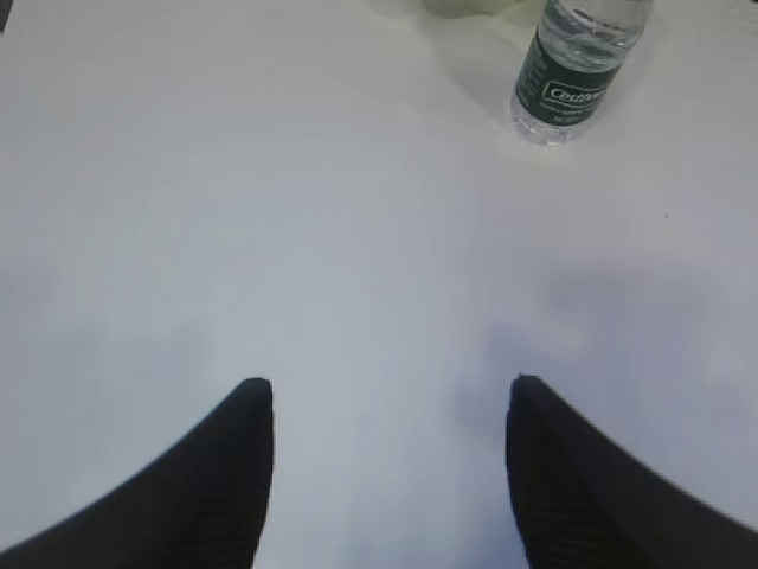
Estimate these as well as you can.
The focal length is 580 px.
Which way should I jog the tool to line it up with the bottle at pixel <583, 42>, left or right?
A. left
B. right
B
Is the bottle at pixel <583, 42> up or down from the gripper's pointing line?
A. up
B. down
A
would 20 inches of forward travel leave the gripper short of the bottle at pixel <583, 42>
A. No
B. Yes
A
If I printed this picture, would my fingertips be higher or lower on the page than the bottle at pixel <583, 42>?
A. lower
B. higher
A
